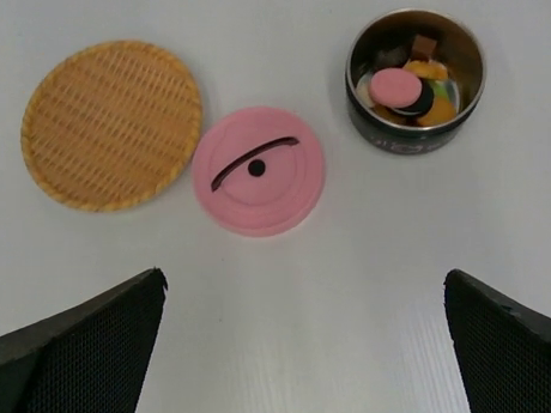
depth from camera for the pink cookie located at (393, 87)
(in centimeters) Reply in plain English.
Seen from the camera, the pink cookie located at (393, 87) lies at a depth of 40.4 cm.
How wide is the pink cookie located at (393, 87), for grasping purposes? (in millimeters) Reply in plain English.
The real width of the pink cookie located at (393, 87) is roughly 45 mm.
